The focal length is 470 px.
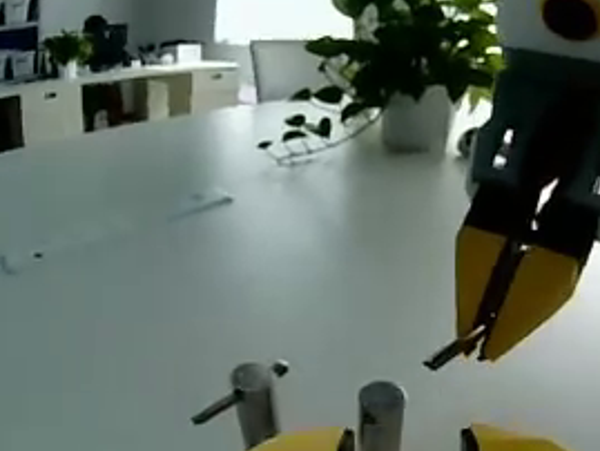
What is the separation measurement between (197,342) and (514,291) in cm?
23.5

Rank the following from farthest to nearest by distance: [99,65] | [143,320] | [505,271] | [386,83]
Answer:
[99,65], [386,83], [143,320], [505,271]

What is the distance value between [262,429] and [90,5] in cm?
566.0

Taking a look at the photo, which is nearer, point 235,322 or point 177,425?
point 177,425

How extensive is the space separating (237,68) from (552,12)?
3.631 meters

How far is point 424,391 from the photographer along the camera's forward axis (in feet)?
0.905

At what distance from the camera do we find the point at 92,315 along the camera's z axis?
0.355 m

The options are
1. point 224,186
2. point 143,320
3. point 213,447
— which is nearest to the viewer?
point 213,447

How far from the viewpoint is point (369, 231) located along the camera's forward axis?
0.512 metres

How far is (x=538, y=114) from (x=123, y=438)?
275 millimetres

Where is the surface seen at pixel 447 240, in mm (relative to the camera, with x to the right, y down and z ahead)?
(158, 16, 492)

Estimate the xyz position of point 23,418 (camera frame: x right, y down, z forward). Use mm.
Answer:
(-182, 118, 245)

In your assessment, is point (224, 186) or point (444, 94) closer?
point (224, 186)

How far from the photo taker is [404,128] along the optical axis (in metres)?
0.835

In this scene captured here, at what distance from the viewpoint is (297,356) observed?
315 millimetres

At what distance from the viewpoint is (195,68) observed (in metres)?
3.327

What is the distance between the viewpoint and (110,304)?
372 mm

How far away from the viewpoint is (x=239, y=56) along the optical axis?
4.218 meters

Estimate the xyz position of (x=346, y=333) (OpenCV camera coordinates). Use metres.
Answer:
(0.033, 0.079, 0.339)

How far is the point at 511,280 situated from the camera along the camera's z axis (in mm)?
169

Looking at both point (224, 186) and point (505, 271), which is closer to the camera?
point (505, 271)

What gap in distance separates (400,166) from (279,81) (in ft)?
3.736

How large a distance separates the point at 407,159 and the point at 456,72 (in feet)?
0.578
